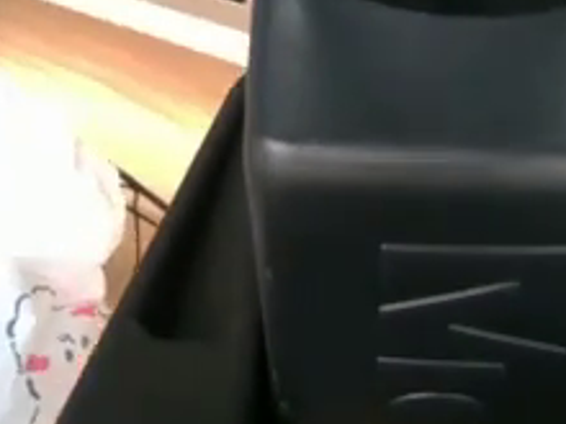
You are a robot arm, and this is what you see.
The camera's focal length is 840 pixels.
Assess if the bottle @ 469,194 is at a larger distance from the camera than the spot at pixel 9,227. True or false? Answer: false
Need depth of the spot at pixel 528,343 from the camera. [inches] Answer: It's 2.8 inches away.
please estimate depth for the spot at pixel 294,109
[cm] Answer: Depth: 6.2 centimetres.
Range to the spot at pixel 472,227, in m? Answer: About 0.062 metres from the camera.
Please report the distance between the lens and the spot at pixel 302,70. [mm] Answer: About 64 millimetres from the camera.
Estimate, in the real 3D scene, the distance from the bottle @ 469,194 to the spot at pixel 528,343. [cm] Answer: Roughly 1.9 centimetres.
